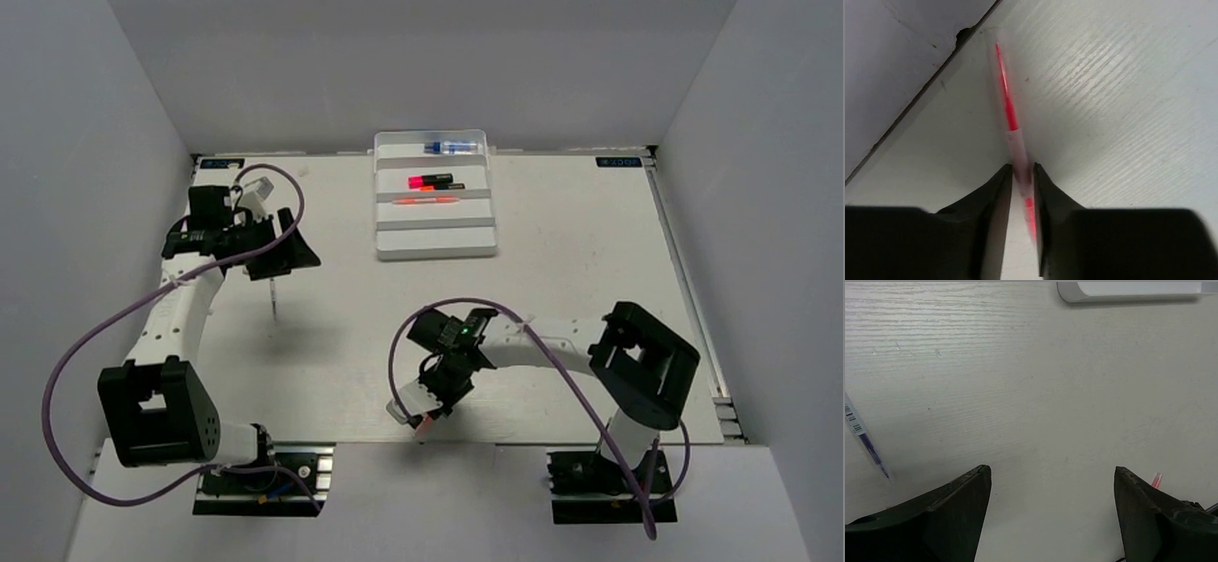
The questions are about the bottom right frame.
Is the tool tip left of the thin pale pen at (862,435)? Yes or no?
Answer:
no
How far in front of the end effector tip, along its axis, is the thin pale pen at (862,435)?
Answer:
0.067 metres
